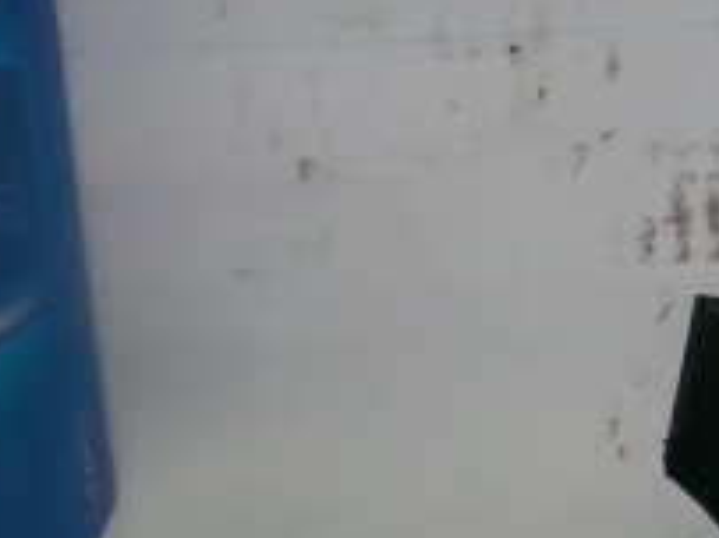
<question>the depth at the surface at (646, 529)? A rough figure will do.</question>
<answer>12 in.</answer>
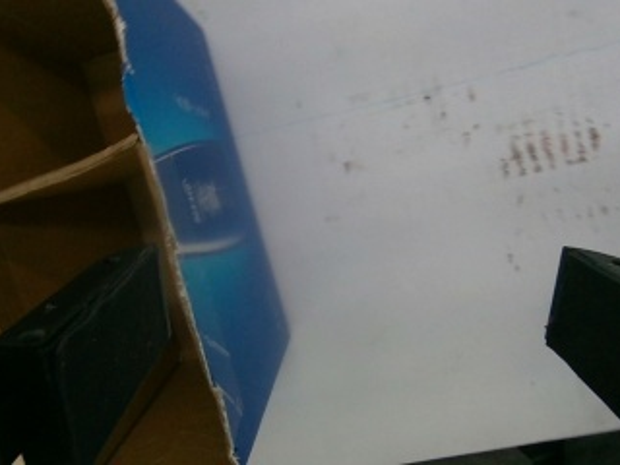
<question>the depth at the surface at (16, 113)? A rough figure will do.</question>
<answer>9 in.</answer>
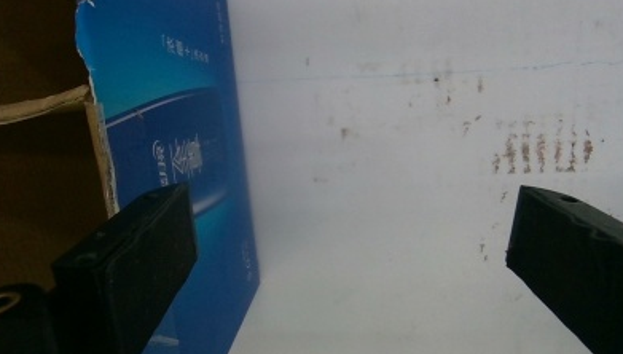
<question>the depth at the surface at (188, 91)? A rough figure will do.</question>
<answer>7 in.</answer>
